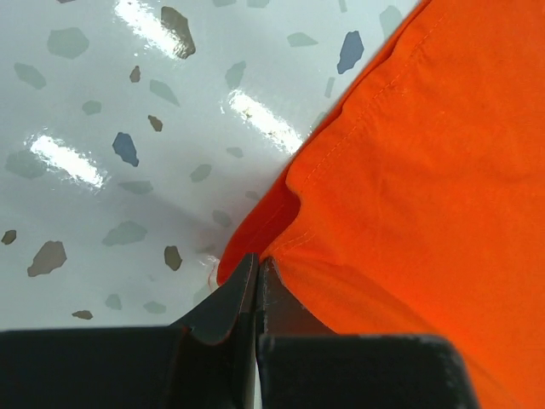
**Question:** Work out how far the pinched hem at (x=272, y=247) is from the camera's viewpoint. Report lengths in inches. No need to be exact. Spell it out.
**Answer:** seven inches

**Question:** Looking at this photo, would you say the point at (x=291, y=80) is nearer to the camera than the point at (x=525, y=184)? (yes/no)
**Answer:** yes

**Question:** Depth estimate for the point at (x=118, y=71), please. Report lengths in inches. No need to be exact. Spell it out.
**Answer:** six inches

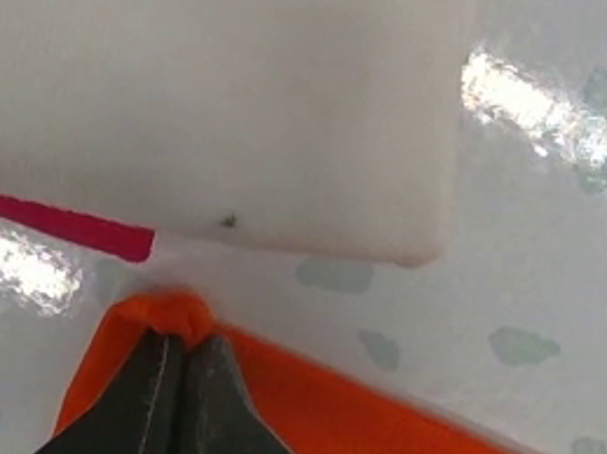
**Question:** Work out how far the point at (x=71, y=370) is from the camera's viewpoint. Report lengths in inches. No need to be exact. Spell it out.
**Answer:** six inches

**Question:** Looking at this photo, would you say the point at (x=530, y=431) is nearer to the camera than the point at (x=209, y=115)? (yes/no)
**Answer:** no

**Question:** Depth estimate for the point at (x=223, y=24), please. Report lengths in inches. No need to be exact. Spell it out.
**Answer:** four inches

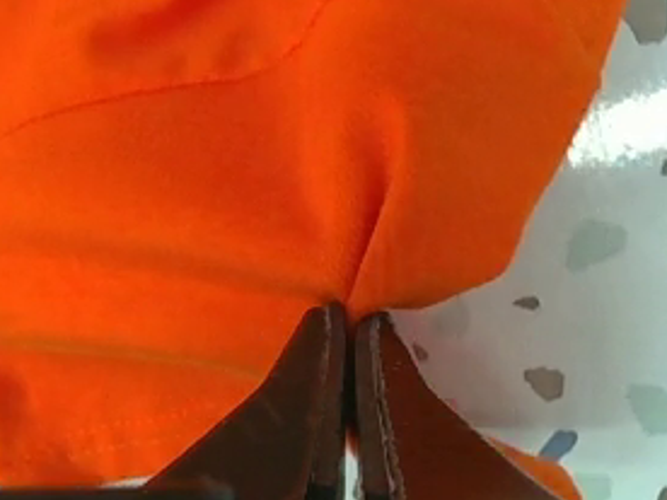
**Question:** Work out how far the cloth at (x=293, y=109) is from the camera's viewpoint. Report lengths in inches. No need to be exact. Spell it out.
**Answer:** eight inches

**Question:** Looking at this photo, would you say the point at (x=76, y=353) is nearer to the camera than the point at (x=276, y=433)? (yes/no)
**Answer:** no

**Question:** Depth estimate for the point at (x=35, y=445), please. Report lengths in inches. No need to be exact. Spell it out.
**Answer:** ten inches

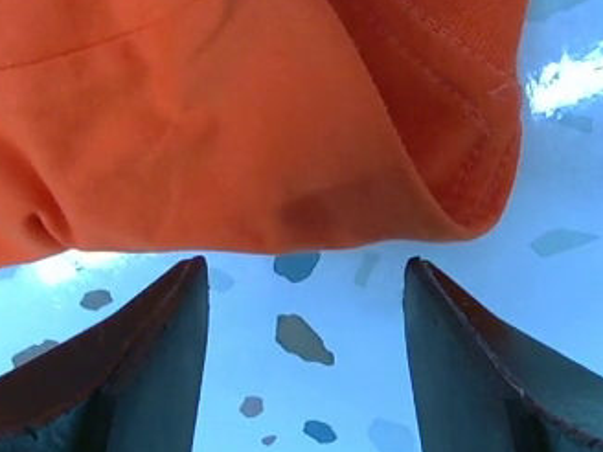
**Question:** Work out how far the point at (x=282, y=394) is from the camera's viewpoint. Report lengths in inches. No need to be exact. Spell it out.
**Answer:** eight inches

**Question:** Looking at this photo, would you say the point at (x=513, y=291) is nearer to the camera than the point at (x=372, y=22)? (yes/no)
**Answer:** no

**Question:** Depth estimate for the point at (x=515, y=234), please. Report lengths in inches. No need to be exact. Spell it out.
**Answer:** seven inches

